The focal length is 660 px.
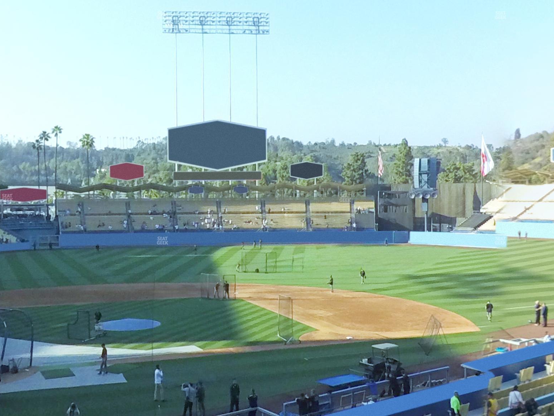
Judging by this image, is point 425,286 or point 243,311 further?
point 425,286

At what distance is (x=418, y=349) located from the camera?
1049 inches

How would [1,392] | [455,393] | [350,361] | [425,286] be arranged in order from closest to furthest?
[455,393], [1,392], [350,361], [425,286]

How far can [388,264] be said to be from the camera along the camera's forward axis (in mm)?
54319

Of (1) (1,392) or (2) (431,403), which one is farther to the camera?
(1) (1,392)

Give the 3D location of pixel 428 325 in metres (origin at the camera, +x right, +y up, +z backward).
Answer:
(6.71, -5.19, -29.46)

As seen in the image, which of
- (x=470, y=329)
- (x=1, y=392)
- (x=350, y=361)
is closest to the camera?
(x=1, y=392)

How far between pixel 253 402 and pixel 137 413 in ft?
11.5

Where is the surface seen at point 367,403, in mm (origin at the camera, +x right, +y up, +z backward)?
(2296, -4980, -16928)

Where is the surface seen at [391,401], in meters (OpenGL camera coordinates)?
(2.61, -4.43, -15.24)

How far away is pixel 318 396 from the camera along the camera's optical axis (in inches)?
733

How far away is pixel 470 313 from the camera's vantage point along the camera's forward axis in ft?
112

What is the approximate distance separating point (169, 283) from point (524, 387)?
31.8 m

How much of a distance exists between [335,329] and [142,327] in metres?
9.04

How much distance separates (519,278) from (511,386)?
28.4 m

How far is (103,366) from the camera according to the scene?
22.6 metres

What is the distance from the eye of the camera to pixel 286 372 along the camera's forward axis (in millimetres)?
23161

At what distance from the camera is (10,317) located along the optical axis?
97.4ft

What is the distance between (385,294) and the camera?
134 feet

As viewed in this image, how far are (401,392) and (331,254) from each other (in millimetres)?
43641

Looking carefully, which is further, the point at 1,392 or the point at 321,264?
the point at 321,264

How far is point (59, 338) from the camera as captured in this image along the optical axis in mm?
28580

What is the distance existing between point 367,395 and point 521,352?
4.62 metres
